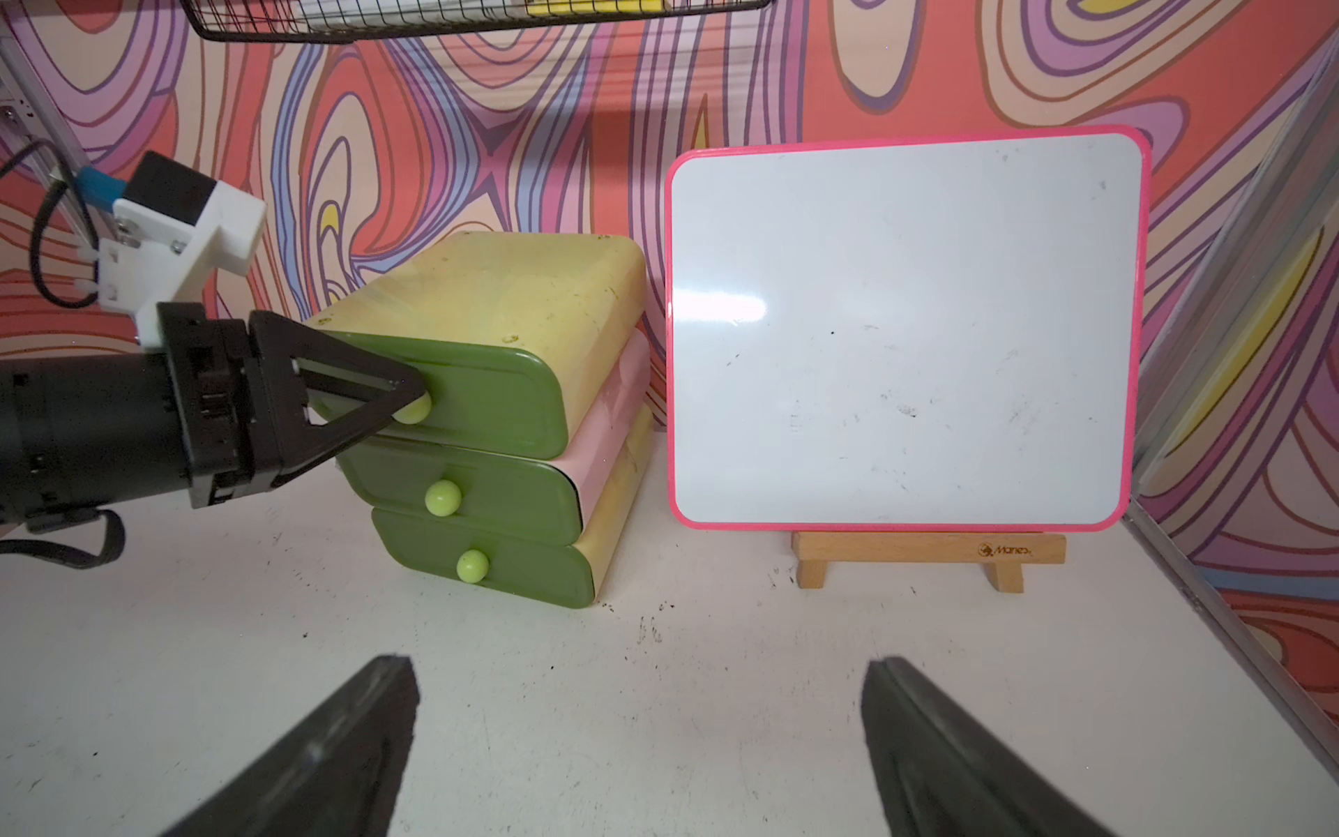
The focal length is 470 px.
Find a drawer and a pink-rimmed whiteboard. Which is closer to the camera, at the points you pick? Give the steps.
Drawer: at (523, 291), depth ≈ 32.2 cm
Pink-rimmed whiteboard: at (905, 326), depth ≈ 36.0 cm
Compare the depths: 32.2 < 36.0
Answer: drawer
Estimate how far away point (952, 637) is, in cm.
35.8
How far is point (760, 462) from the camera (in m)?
0.377
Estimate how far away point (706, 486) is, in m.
0.381
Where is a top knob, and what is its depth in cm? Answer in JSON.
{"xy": [415, 409], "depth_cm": 28.7}
